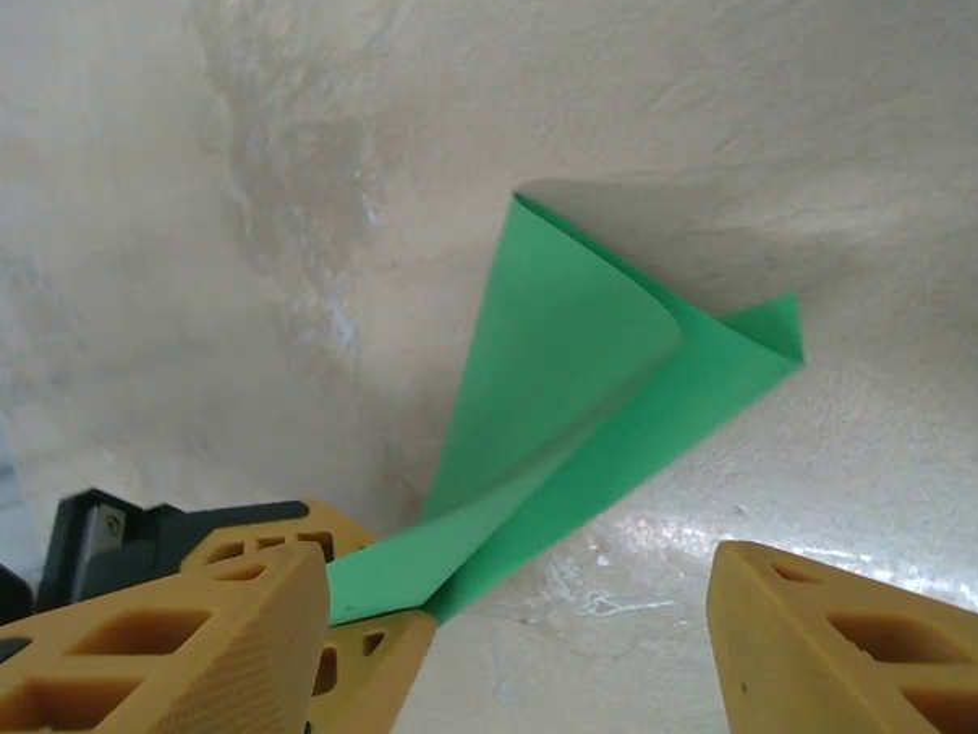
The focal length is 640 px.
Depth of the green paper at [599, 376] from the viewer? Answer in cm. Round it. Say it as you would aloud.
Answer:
fifteen centimetres
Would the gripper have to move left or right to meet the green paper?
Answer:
right
